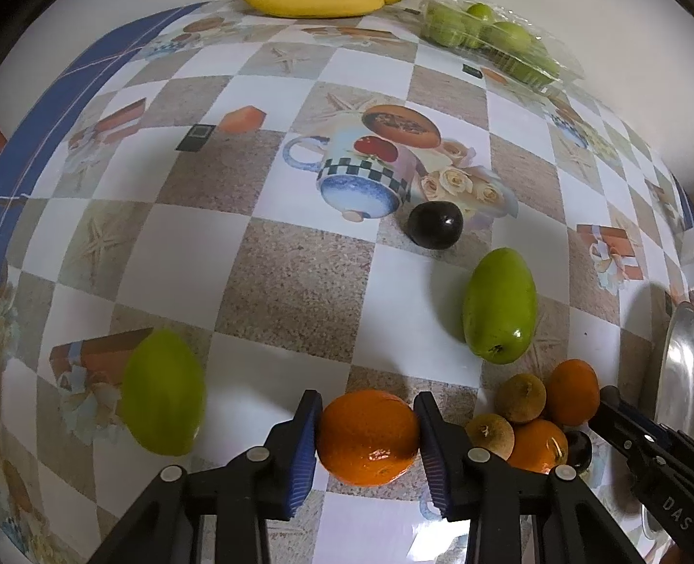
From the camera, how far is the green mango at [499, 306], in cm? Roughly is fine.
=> 11 cm
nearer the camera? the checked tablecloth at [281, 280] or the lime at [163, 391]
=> The lime
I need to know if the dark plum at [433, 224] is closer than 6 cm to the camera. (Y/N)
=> N
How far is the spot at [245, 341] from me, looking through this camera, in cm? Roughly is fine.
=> 13 cm
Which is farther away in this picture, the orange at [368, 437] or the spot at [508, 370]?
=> The spot at [508, 370]
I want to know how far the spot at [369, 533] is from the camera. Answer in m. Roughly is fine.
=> 0.11 m
